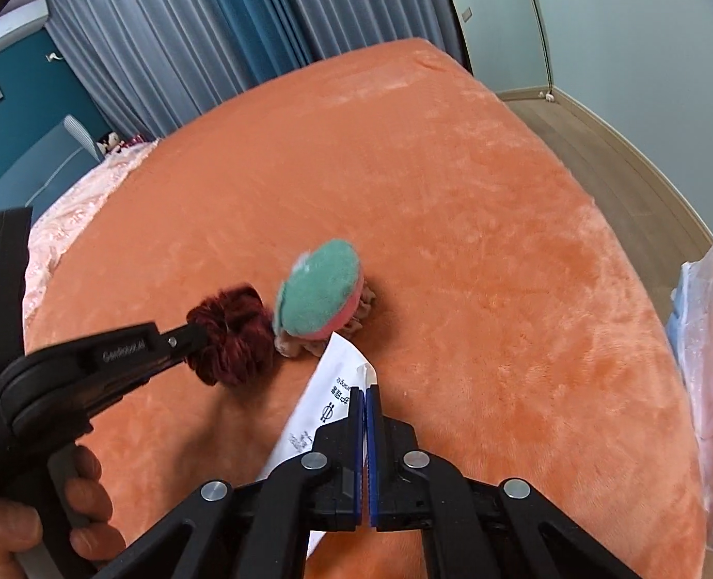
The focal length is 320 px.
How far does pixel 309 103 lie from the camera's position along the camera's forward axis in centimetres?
62.6

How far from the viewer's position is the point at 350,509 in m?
0.061

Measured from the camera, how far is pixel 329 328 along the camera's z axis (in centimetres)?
16.9

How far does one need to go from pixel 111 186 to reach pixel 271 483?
1664mm

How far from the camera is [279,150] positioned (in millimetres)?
473

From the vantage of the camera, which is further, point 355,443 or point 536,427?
point 536,427

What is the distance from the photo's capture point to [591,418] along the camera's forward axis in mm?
119

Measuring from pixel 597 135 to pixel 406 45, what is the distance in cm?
95.3

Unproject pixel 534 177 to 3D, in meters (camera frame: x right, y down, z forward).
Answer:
(0.160, -0.106, 0.247)

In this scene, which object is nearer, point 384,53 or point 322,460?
point 322,460

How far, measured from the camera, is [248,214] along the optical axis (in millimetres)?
362

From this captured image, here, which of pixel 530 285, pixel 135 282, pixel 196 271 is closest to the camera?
pixel 530 285

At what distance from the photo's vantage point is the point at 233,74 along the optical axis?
149.7cm

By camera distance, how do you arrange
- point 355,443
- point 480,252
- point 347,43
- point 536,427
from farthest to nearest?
point 347,43 → point 480,252 → point 536,427 → point 355,443

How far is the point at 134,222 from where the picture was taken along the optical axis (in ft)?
1.930

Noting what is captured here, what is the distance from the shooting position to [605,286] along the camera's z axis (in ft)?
0.536

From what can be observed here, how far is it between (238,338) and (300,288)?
0.057 meters

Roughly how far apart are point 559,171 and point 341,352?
0.899 ft

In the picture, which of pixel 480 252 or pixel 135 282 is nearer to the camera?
pixel 480 252

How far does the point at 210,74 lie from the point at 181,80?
205 millimetres

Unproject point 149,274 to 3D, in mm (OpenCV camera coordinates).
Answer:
(-287, -27, 378)

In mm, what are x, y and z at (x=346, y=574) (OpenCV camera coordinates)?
(-6, 138, 110)

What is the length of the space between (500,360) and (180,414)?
23.0 cm
